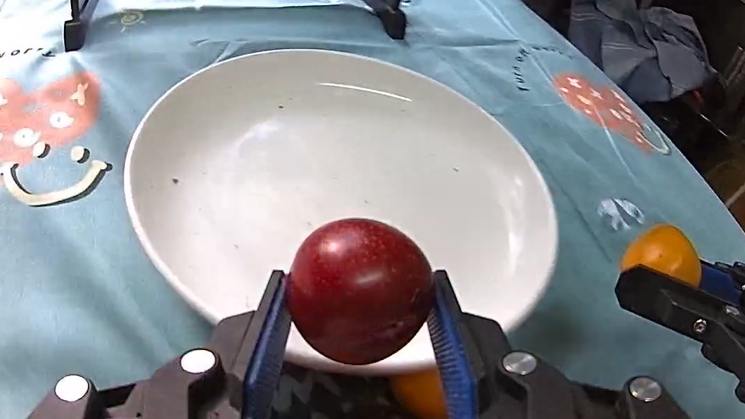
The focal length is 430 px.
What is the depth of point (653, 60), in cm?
89.9
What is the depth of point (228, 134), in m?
0.280
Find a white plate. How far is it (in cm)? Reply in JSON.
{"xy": [188, 117], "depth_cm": 26.3}
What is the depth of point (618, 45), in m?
0.946
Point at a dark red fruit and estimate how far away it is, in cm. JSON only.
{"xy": [361, 290], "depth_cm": 9.5}
